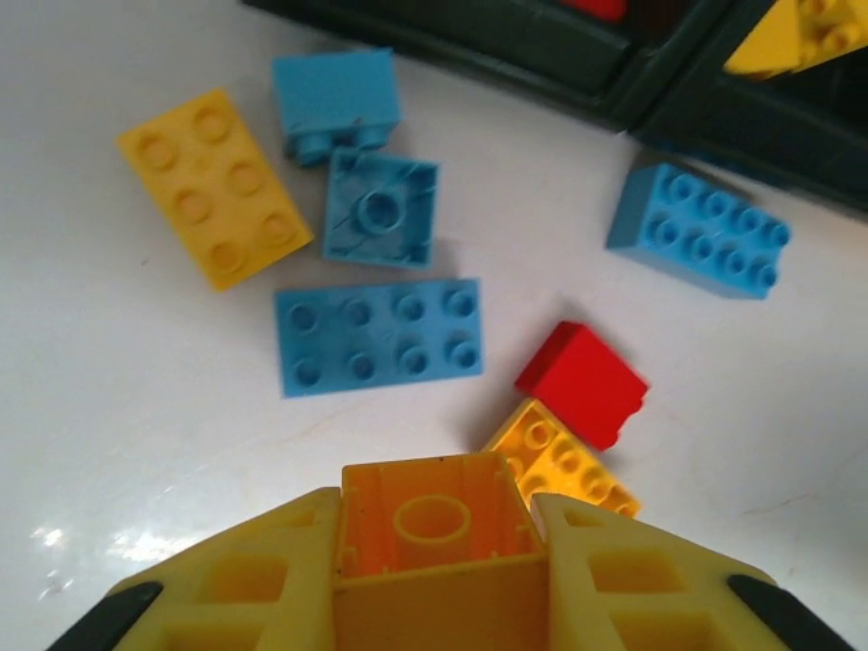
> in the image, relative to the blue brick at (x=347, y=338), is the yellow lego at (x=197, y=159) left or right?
left
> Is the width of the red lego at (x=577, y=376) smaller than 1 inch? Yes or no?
No.
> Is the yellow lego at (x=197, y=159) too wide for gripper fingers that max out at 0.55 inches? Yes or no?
Yes.
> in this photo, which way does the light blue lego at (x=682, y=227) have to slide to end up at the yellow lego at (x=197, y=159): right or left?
left
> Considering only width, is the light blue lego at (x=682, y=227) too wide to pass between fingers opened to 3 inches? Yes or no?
No.
